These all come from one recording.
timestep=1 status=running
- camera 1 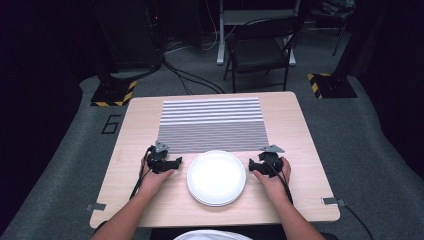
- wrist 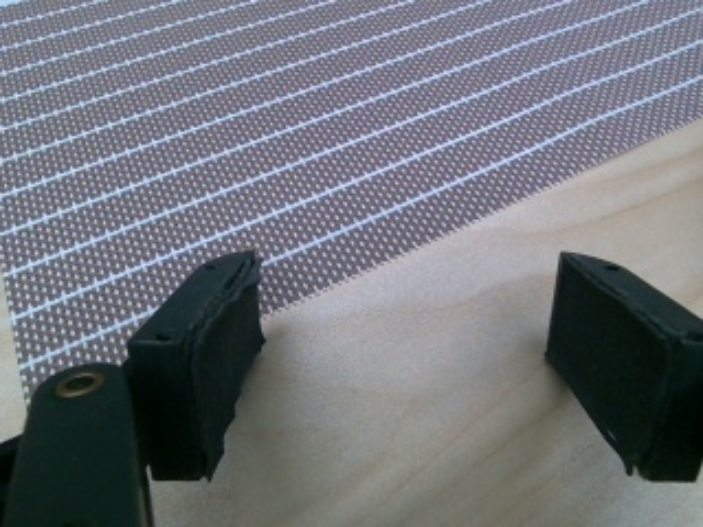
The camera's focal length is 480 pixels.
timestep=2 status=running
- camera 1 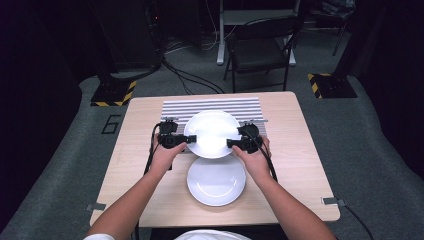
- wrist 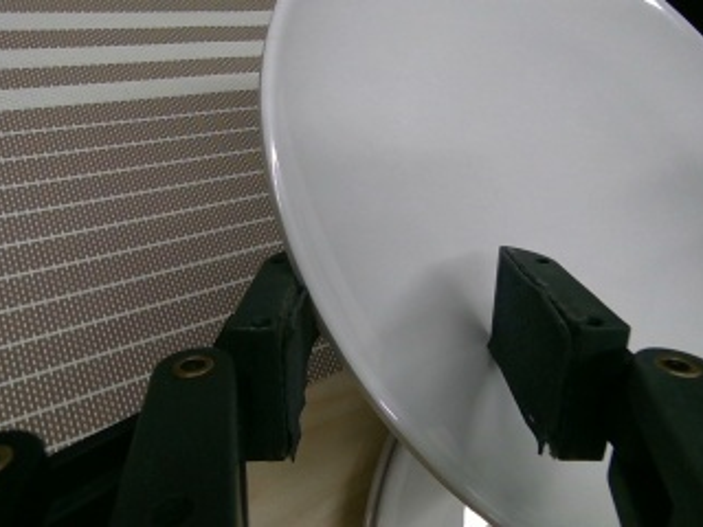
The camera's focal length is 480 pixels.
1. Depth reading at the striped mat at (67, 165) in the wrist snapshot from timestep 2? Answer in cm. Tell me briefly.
Maybe 20.2 cm.
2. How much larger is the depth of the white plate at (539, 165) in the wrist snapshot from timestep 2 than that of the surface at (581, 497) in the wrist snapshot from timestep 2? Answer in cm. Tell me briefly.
5.1 cm more distance.
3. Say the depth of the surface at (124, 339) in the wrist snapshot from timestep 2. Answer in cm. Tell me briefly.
Roughly 18.1 cm from the viewpoint.
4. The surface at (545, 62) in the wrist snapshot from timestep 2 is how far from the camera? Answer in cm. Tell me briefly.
I'd say 15.6 cm.
